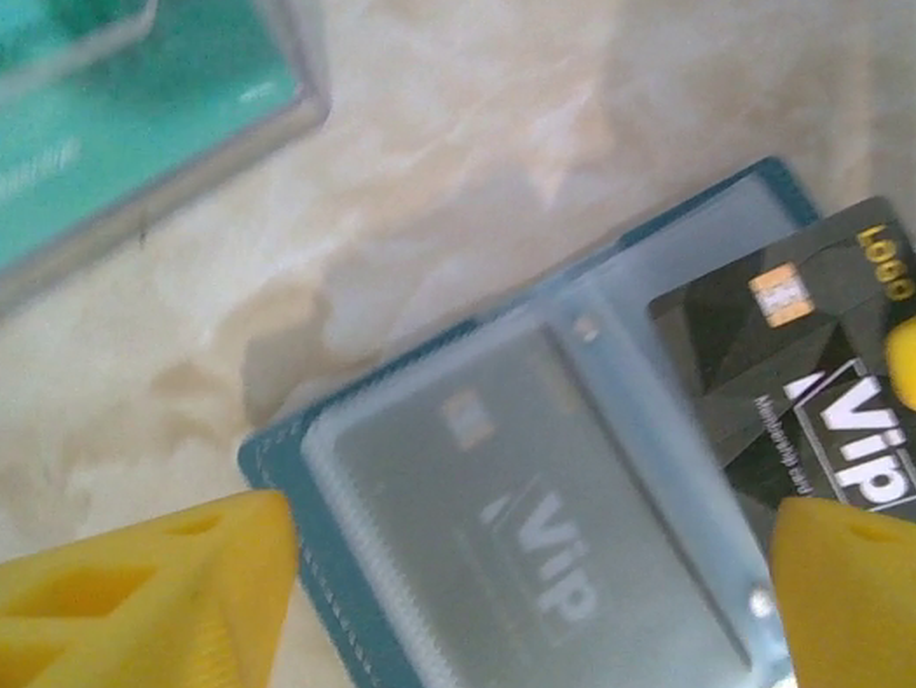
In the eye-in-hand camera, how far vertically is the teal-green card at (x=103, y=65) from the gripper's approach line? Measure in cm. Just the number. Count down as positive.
-5.1
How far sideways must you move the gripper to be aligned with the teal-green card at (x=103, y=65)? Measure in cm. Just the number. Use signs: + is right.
-8.4
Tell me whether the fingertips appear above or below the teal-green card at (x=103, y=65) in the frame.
below
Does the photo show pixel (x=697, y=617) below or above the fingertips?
below
